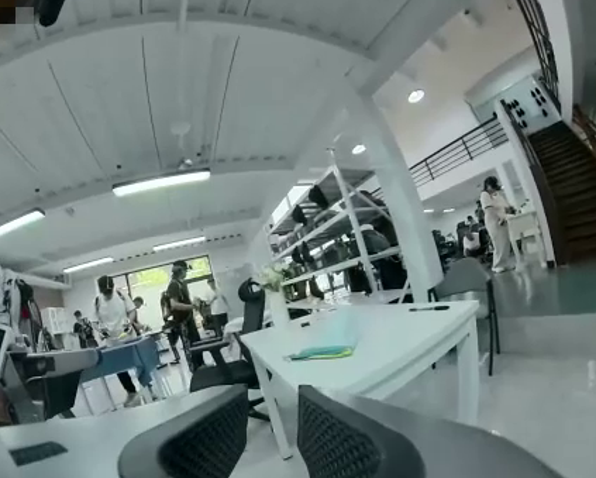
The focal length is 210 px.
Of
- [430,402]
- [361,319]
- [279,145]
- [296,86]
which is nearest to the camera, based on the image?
[361,319]

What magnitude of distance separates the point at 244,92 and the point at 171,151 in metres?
1.13

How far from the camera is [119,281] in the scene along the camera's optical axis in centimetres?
393.4

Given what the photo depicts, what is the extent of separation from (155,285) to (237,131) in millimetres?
3985

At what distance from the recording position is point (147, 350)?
163.5 cm

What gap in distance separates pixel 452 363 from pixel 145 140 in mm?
3670

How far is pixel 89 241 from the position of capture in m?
3.09

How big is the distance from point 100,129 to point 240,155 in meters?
1.77

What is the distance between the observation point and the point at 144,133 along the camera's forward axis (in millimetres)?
1895

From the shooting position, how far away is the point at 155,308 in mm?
4163

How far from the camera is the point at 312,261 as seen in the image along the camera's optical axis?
2435mm

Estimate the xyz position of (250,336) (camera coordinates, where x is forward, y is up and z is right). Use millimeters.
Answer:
(911, -454, -222)

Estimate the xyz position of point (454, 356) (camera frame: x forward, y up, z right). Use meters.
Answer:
(1.484, -0.941, 1.405)

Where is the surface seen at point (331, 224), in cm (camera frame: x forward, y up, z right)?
(204.8, 13.6, 32.0)

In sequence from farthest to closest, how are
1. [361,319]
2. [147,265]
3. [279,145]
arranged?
1. [147,265]
2. [279,145]
3. [361,319]

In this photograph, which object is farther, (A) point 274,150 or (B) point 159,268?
(B) point 159,268

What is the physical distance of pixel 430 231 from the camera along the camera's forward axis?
1.84 meters

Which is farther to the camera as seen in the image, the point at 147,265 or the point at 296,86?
the point at 147,265

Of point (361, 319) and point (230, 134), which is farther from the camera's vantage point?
point (230, 134)

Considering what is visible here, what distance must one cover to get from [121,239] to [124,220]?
0.60 m

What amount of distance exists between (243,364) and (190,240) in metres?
3.64

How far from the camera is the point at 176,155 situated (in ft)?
8.01

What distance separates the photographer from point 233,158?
295.4 cm
